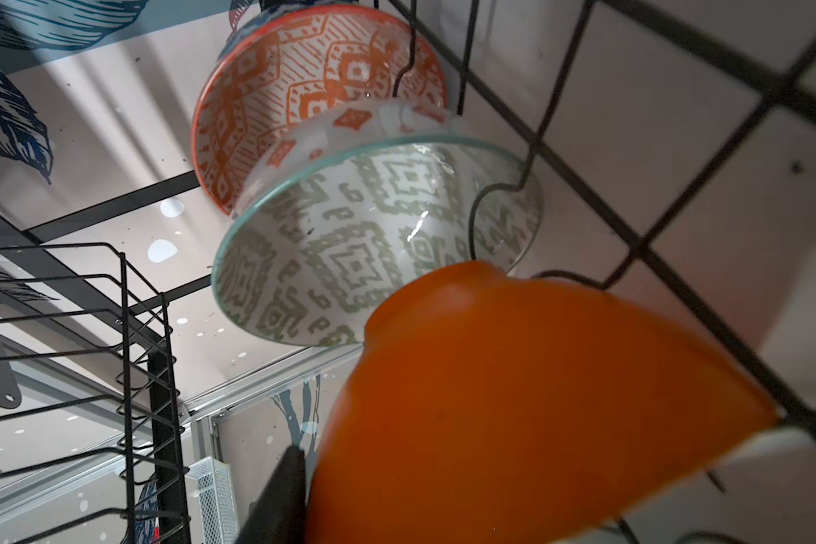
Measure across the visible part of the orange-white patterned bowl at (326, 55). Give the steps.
True size ~ 8.9 cm
Opposite edges: (192, 150), (384, 13)
Size in the image = sqrt((384 - 192)**2 + (150 - 13)**2) = 236 px
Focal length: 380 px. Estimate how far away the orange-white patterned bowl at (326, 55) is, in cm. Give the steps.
Depth = focal length * true size / size in the image = 380 * 8.9 / 236 = 14.3 cm
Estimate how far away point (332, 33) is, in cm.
14.1
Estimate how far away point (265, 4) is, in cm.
17.8
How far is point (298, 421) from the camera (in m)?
0.667
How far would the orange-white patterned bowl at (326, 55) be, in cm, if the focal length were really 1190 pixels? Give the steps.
Depth = focal length * true size / size in the image = 1190 * 8.9 / 236 = 44.9 cm
